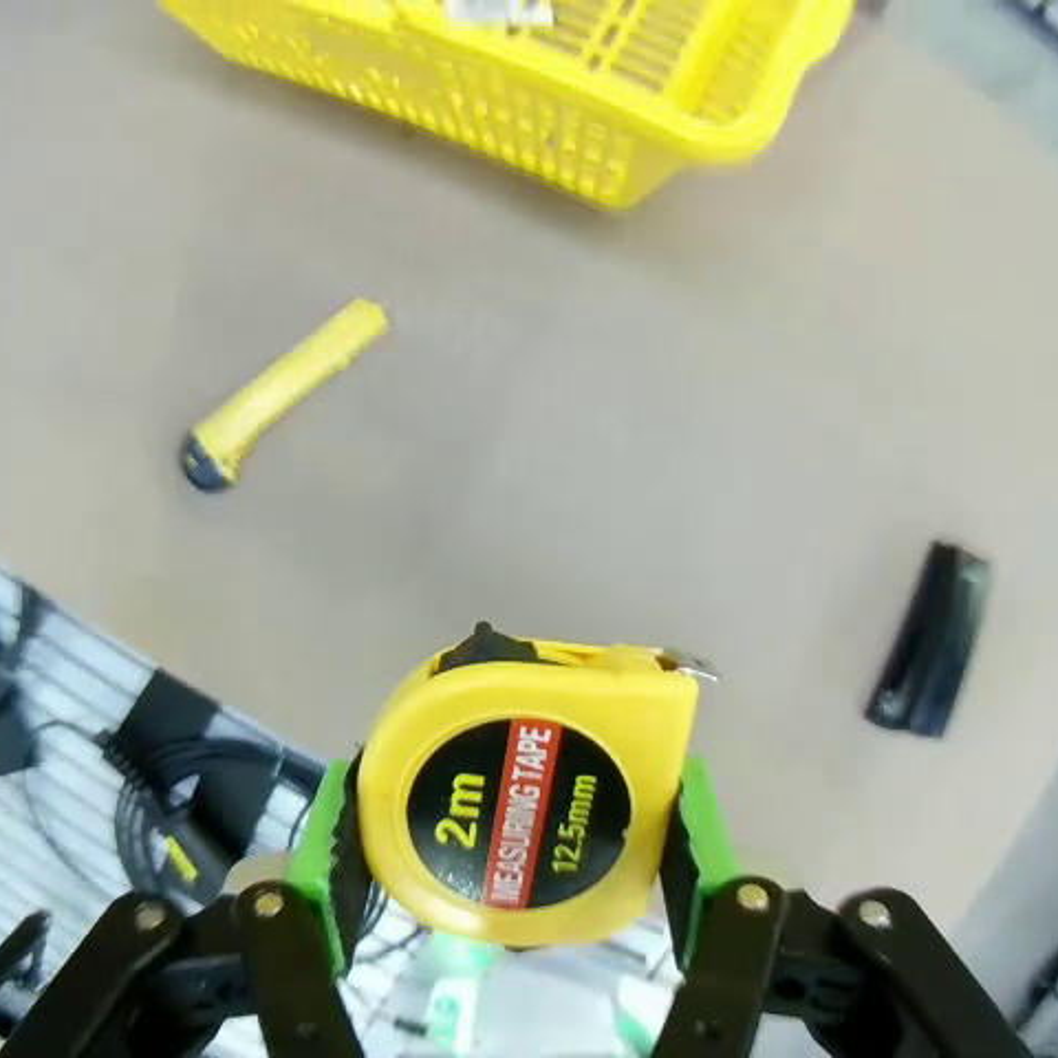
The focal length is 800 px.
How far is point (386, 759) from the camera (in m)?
0.128
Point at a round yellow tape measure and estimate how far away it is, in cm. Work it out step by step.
Pixel: (525, 792)
Edges: (364, 751), (668, 816)
Size in the image = sqrt((668 - 364)^2 + (816 - 751)^2) = 311 px
Real size ≈ 5.3 cm
Depth = focal length * real size / size in the image = 800 * 5.3 / 311 = 13.6 cm
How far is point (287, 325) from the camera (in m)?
0.440
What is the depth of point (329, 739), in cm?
46.1
